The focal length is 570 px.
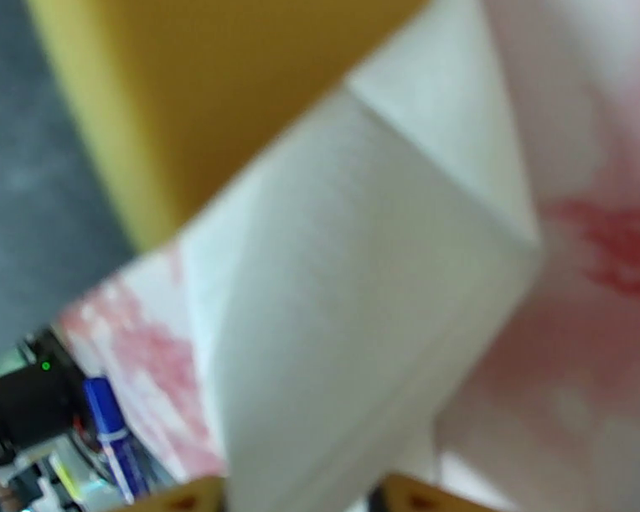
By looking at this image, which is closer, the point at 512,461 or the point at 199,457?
the point at 512,461

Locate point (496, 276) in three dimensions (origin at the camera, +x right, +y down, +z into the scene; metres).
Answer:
(0.024, 0.003, 0.074)

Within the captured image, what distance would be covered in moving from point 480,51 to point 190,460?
0.710 feet

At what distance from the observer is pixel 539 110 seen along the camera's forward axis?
67mm

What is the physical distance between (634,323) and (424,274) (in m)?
0.030

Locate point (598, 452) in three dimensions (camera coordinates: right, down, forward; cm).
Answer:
(4.4, 3.1, 7.5)

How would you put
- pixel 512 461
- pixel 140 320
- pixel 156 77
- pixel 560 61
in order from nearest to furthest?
pixel 156 77 → pixel 560 61 → pixel 512 461 → pixel 140 320

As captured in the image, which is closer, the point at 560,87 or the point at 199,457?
the point at 560,87

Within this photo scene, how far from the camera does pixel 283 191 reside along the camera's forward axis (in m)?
0.080

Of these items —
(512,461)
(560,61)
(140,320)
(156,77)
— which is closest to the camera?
(156,77)

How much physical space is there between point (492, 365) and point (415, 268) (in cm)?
2.6

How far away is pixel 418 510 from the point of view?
76 mm

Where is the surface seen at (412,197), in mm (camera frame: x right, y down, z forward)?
(12, -8, 73)

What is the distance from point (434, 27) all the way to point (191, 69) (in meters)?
0.038

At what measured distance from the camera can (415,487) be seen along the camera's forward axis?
0.272ft

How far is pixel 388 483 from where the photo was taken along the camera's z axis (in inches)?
3.32

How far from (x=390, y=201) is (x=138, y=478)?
289 mm

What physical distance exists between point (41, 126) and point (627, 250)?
0.066m

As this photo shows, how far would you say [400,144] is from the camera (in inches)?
2.89

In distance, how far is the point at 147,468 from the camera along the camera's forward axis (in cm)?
30.4

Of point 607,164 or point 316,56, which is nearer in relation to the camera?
point 316,56

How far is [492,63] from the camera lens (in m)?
0.066

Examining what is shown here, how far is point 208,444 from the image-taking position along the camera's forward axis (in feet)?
0.675
